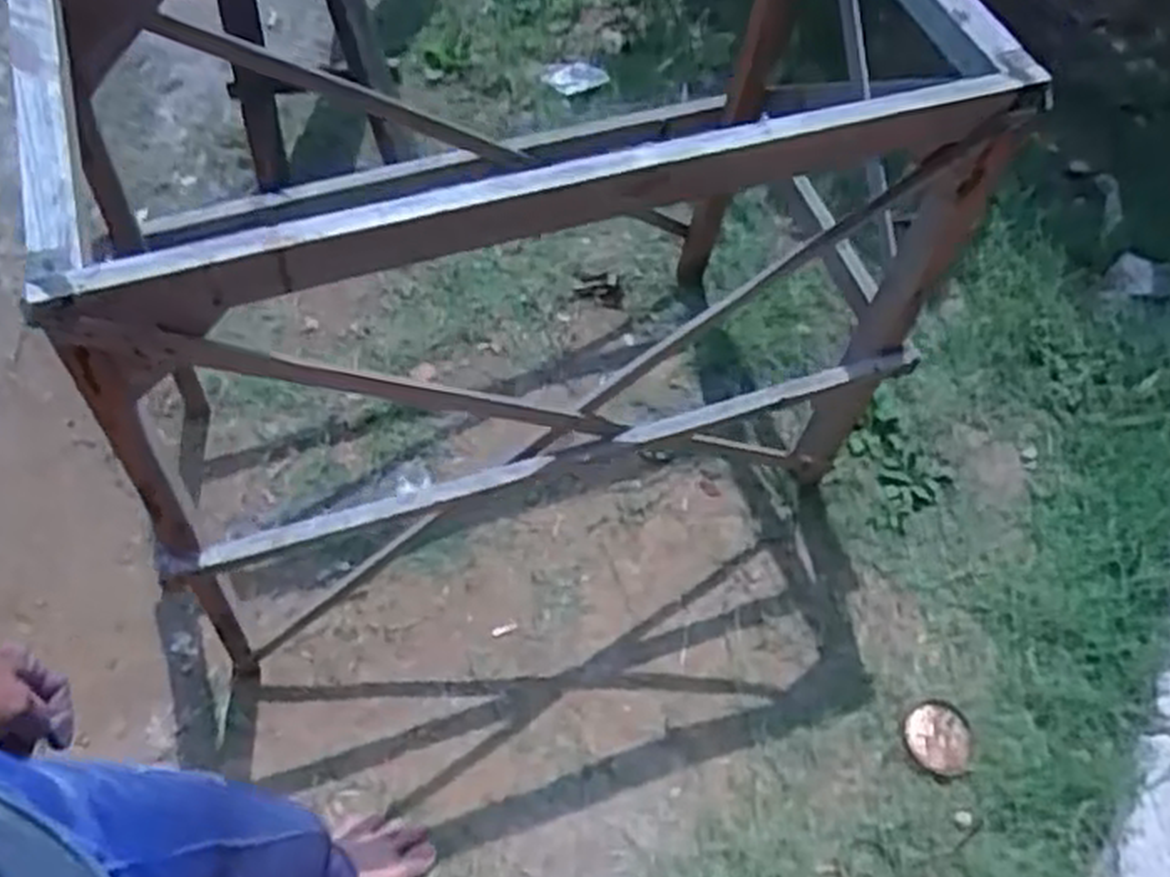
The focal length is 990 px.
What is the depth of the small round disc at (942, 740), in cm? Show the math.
Edge pixels: (937, 699), (937, 778)
Real size ≈ 10.5 cm
Size in the image = 778 - 699 = 79 px
Distance from the camera = focal length * real size / size in the image = 990 * 10.5 / 79 = 131.6 cm
